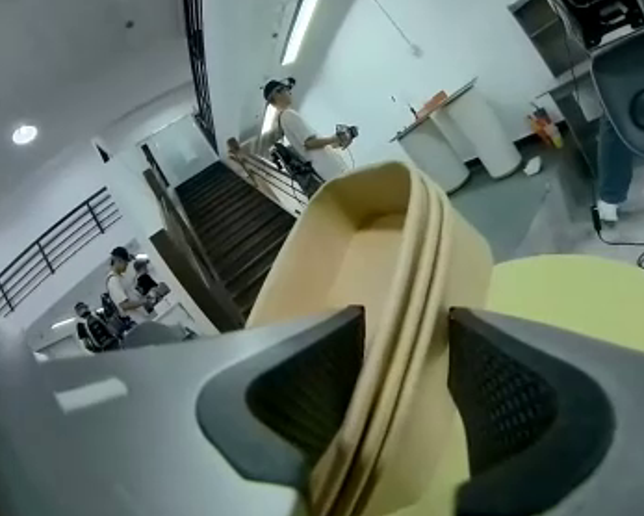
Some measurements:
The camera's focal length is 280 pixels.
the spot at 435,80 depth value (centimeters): 111
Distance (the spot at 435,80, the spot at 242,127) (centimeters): 181
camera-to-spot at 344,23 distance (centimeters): 129
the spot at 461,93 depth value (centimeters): 85
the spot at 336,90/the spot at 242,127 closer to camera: spot at 336,90
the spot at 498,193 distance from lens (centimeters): 90
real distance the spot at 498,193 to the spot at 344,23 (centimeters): 136
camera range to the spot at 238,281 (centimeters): 183
